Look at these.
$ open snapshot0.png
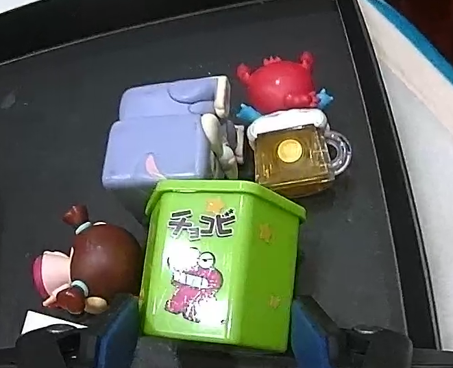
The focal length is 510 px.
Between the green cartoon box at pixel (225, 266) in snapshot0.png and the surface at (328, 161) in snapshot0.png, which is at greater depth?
the surface at (328, 161) in snapshot0.png
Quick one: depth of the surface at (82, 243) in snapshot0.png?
0.19 m
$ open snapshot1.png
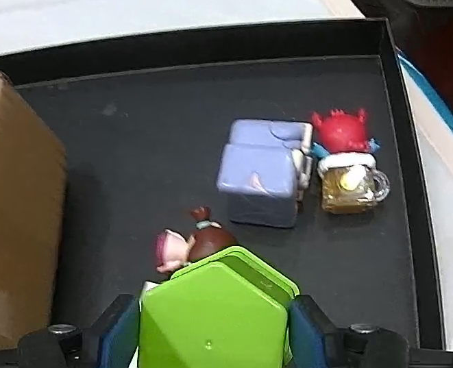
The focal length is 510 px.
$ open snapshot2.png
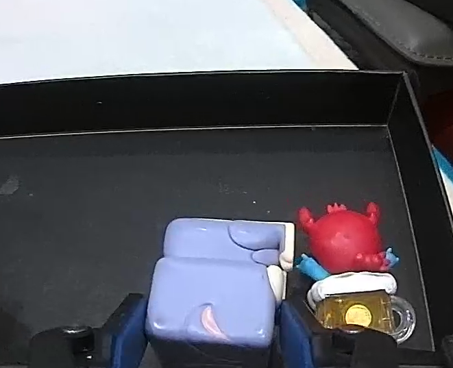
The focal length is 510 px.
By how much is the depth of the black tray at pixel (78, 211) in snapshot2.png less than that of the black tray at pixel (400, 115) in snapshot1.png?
0.07 m
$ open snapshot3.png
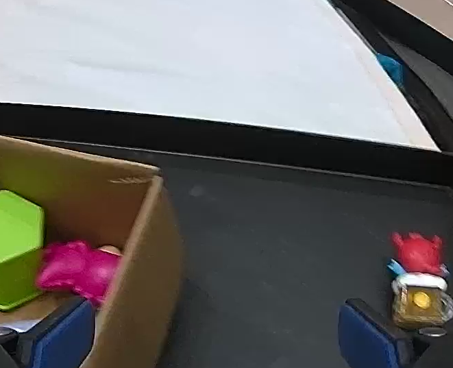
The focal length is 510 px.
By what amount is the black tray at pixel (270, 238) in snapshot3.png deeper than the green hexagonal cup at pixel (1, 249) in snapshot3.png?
0.08 m
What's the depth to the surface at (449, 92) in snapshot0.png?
0.22 m
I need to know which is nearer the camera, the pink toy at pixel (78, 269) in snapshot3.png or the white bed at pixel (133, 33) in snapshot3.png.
the pink toy
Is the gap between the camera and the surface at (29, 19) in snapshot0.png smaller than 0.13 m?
no
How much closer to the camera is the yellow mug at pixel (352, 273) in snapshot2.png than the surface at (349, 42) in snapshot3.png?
0.33 m
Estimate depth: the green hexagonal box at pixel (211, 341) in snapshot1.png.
0.14 m
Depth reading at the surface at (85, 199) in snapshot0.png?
0.23 m
